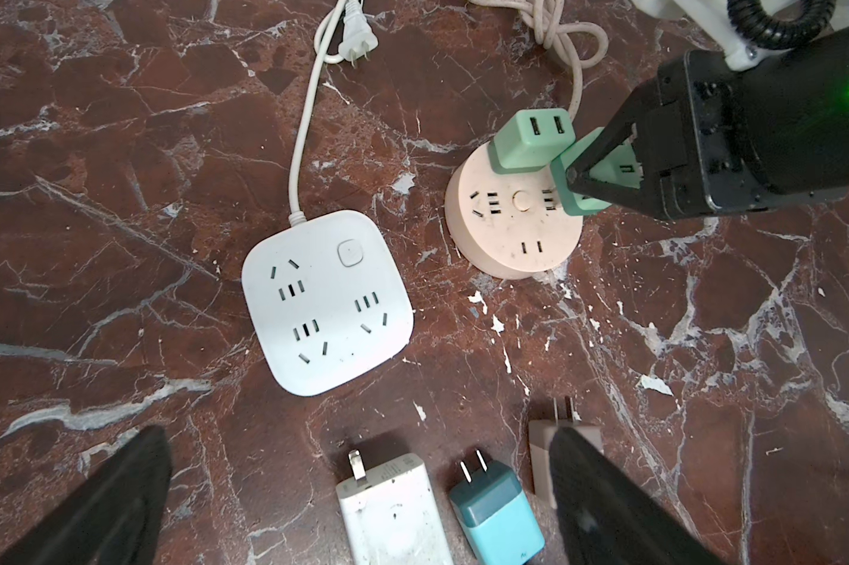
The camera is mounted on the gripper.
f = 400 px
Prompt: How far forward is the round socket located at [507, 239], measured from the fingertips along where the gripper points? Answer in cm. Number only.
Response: 19.2

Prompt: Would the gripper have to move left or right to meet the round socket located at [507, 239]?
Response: right

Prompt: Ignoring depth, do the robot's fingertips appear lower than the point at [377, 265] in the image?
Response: yes

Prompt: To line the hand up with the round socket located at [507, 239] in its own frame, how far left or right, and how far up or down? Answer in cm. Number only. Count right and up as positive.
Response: (10.6, -5.1)

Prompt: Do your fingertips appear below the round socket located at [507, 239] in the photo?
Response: yes

